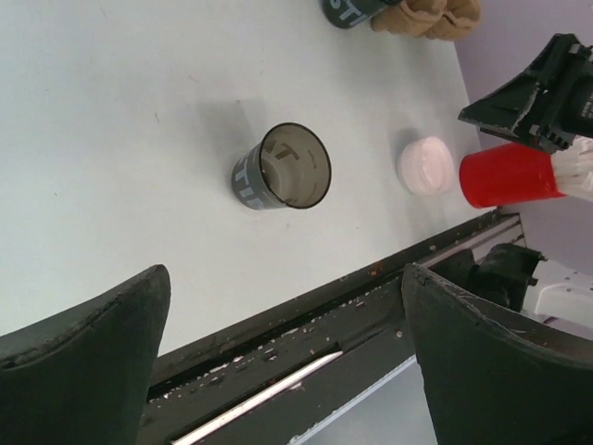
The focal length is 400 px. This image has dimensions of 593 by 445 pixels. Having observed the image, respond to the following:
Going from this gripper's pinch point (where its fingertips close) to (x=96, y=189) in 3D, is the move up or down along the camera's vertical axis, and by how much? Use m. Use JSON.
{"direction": "up", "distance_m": 0.050}

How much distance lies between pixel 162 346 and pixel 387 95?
498 mm

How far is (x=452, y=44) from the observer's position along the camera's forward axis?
0.78 metres

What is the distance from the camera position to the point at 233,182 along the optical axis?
45.4 centimetres

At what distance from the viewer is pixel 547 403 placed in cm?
6.6

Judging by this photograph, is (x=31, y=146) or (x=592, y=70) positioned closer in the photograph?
(x=31, y=146)

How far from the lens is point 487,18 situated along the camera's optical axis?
0.79 meters

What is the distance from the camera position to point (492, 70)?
2.664ft

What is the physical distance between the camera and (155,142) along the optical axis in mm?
413

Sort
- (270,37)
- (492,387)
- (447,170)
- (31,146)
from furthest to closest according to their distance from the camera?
1. (447,170)
2. (270,37)
3. (31,146)
4. (492,387)

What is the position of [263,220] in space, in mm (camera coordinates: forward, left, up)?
(479, 40, 3)

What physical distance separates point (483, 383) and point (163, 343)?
0.36 meters

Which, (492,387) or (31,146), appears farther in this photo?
(31,146)

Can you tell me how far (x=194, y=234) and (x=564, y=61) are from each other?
1.333 feet

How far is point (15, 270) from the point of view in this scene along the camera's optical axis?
1.081 ft

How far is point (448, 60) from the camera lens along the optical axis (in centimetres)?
76.4

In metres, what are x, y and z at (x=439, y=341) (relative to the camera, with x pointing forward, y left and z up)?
(0.112, -0.040, -0.034)

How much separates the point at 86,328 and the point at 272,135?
336 mm

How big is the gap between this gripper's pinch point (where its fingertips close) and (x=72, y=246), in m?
0.29

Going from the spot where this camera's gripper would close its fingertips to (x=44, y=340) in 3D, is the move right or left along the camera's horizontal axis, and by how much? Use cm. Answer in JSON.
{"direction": "left", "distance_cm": 4.7}

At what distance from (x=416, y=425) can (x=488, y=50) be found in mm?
716

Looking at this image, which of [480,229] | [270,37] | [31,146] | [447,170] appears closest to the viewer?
[31,146]

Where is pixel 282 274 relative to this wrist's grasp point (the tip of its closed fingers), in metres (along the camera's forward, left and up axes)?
(0.336, 0.013, -0.045)

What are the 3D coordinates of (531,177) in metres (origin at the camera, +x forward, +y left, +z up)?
(0.639, -0.375, 0.072)

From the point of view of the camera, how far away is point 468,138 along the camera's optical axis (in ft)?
2.52

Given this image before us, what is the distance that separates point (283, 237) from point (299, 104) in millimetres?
183

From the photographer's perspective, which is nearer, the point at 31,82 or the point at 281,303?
the point at 31,82
